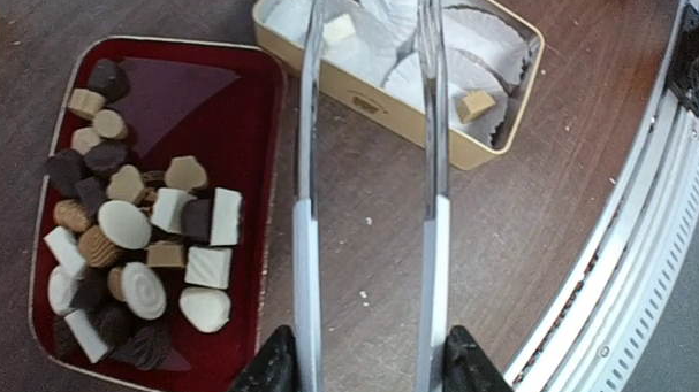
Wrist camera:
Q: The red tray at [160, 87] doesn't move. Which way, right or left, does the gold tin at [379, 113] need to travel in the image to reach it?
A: left
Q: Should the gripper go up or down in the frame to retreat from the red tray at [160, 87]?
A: down
